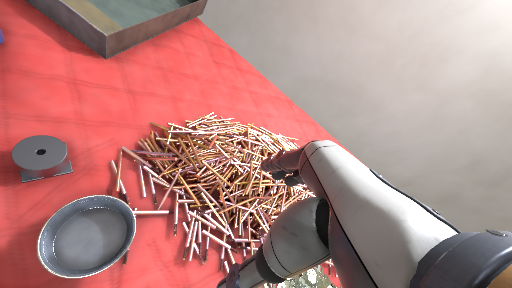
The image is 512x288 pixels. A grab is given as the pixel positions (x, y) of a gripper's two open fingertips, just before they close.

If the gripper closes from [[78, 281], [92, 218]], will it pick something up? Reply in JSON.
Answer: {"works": true}

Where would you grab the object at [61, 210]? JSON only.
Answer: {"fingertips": [[66, 281], [100, 218]]}

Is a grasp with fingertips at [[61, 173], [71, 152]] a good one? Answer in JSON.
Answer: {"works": false, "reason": "finger_hits_object"}

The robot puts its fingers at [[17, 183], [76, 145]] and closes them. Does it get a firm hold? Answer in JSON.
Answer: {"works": true}

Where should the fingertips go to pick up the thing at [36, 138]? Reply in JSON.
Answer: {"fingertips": [[6, 165], [77, 154]]}

